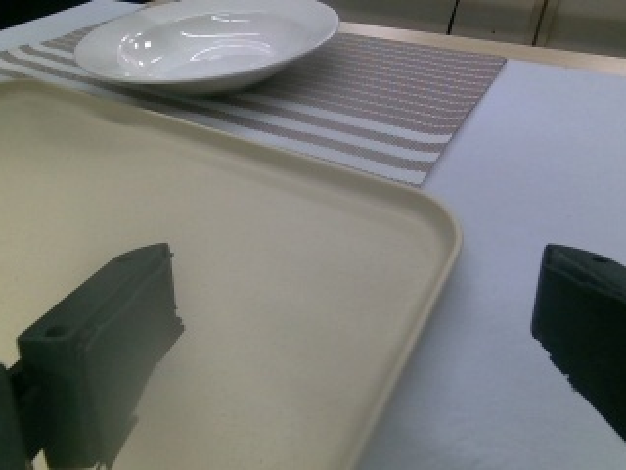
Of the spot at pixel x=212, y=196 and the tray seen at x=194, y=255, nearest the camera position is the tray seen at x=194, y=255.
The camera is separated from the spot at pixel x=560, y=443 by 132mm.
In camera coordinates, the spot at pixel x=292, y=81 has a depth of 335mm.
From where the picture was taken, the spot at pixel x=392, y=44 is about 383mm away.
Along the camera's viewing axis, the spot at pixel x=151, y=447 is 136mm out.
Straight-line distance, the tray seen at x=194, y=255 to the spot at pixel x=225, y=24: 295mm.
